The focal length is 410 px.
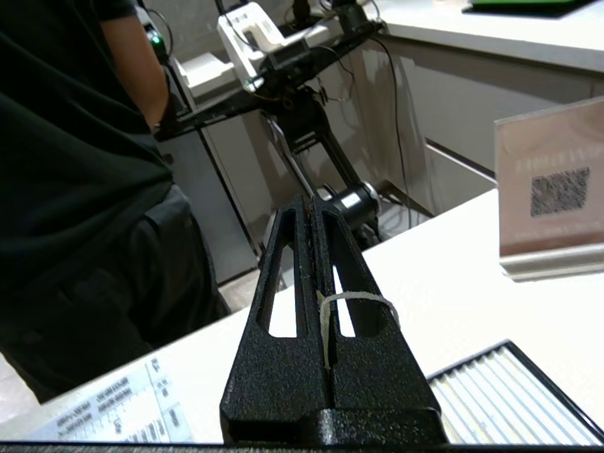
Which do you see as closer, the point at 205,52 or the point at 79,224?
the point at 79,224

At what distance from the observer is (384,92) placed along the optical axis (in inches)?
59.83

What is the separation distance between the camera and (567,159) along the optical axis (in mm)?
352

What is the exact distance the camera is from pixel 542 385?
0.17 m

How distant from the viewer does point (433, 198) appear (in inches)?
61.29

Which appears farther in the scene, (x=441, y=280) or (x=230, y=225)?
(x=230, y=225)

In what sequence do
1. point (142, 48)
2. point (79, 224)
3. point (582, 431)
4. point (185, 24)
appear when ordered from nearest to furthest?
1. point (582, 431)
2. point (79, 224)
3. point (142, 48)
4. point (185, 24)

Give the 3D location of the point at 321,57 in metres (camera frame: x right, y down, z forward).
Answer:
(0.052, -0.467, 1.140)

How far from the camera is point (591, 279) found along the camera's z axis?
0.38 m

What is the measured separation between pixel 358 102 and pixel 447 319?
57.18 inches

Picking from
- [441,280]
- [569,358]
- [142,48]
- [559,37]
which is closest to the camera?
[569,358]

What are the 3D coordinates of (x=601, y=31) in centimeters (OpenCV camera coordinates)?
(53.9, -35.3, 77.8)

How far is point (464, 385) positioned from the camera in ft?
0.60

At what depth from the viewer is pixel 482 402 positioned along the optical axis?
0.573 feet

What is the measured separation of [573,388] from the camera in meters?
0.31

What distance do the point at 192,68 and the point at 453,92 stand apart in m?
1.03

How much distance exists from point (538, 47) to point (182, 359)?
0.87m

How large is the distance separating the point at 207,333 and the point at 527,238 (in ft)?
1.11

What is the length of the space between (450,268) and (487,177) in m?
0.88

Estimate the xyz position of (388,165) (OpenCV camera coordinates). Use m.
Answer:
(0.367, -0.259, 1.778)

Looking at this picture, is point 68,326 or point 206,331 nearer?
point 206,331

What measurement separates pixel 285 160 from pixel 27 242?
2.865ft

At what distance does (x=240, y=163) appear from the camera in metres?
1.69
